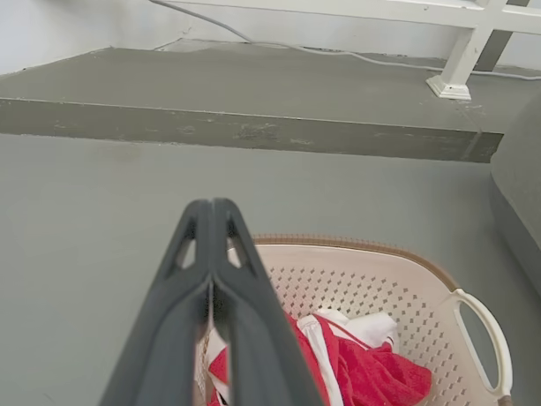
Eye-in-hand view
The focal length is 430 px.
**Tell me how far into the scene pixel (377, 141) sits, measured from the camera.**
About 86.3 centimeters

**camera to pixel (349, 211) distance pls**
About 75.8 centimeters

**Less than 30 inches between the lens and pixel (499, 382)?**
Yes

